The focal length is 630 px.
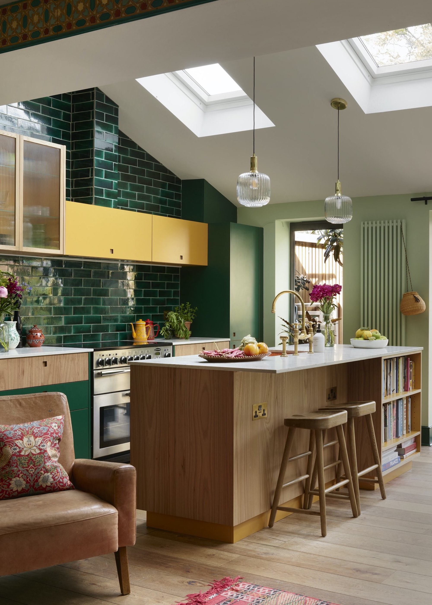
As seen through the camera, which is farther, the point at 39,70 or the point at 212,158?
the point at 212,158

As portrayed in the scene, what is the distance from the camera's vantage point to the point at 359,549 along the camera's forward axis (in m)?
3.35

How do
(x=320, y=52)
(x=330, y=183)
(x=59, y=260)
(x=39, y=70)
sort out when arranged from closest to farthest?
(x=39, y=70) → (x=320, y=52) → (x=59, y=260) → (x=330, y=183)

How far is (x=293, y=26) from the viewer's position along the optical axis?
2.65 metres

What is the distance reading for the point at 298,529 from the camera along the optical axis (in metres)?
3.70

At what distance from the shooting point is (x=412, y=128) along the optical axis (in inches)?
211

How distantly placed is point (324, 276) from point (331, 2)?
5.09 metres

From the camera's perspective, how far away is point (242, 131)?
19.2ft

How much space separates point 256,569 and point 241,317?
388 cm

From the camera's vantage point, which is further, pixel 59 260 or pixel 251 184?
pixel 59 260

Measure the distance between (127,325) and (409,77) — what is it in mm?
3357

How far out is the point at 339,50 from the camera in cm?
483

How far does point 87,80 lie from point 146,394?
1.79 meters

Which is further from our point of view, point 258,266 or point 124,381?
point 258,266

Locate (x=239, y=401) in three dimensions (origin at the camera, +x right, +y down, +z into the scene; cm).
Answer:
(13, 54, 347)

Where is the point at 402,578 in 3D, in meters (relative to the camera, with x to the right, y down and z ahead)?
(0.88, 1.30, 2.96)

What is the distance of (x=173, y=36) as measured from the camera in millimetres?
2814

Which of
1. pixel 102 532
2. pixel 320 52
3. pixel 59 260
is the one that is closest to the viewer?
pixel 102 532

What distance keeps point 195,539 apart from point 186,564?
37 cm

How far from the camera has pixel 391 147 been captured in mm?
5676

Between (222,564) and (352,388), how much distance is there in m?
2.07

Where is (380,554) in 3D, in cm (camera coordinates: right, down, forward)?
(85, 131, 327)

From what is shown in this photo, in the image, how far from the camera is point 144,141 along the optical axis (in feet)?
20.6
